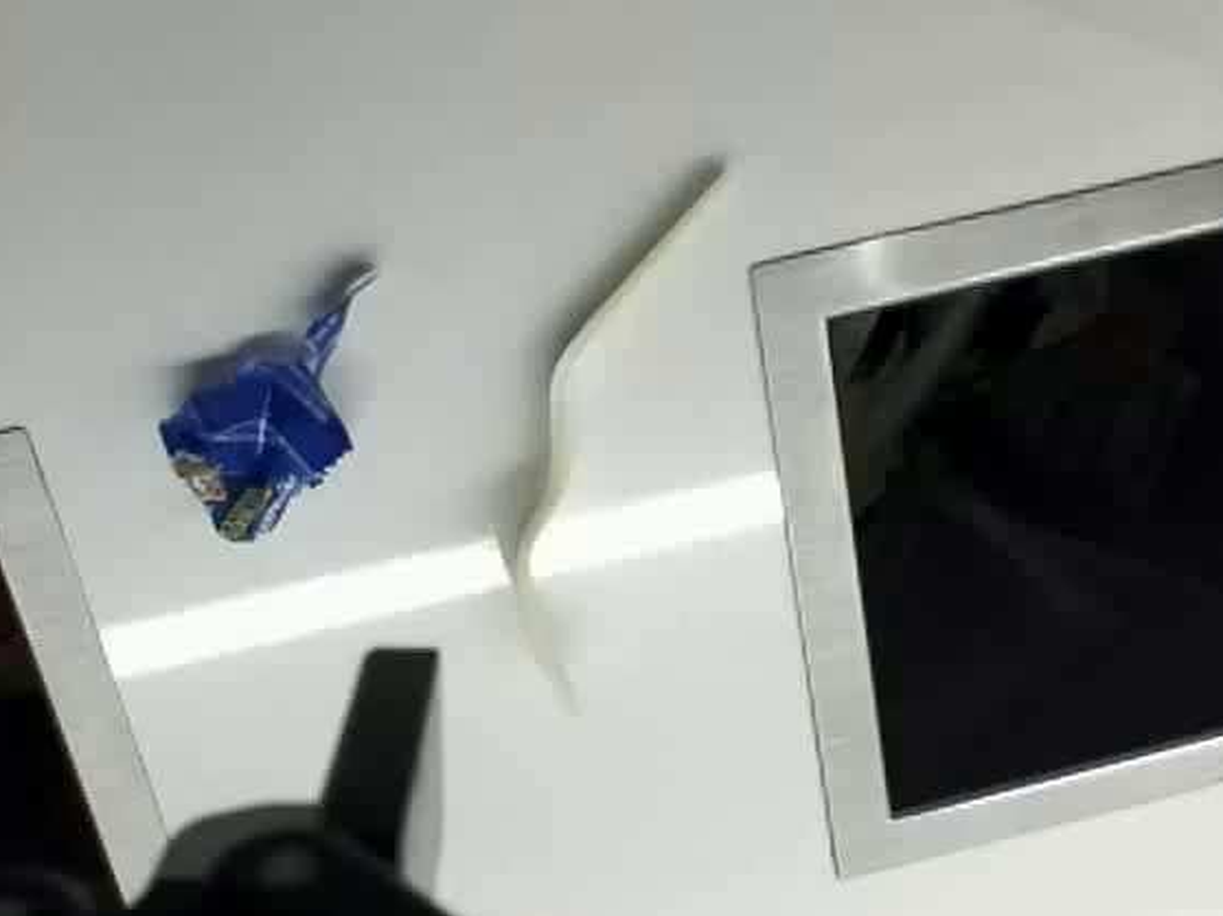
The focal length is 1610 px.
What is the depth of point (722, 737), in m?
0.45
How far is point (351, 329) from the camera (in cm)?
39.4
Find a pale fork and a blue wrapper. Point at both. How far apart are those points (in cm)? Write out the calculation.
Pale fork: pixel (562, 391), depth ~ 40.0 cm
Blue wrapper: pixel (259, 437), depth ~ 39.3 cm
Difference in the image plane ~ 7.5 cm
Depth difference = 40.0 - 39.3 = 0.7 cm
Distance = sqrt(difference in the image plane**2 + depth difference**2) = sqrt(7.5**2 + 0.7**2) = 7.5 cm
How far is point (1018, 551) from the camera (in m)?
0.45
